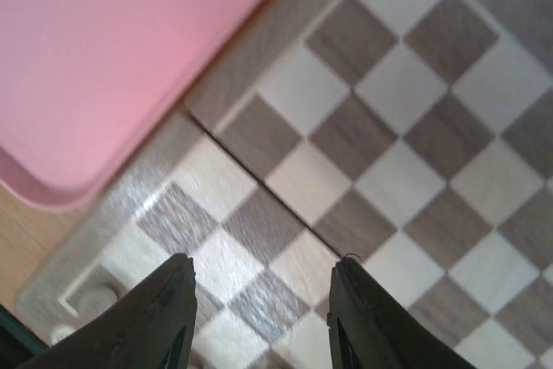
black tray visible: no
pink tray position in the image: <107, 41>
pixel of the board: <398, 141>
